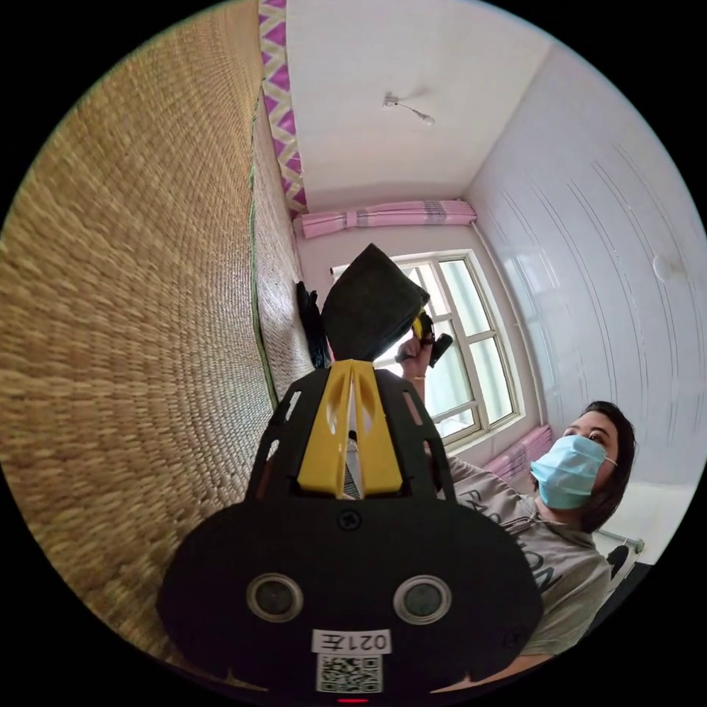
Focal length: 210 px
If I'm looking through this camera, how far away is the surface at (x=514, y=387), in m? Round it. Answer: About 1.8 meters.
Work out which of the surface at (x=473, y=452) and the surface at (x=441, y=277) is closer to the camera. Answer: The surface at (x=473, y=452) sits closer.
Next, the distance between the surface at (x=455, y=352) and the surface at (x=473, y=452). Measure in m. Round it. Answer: About 1.0 meters apart.
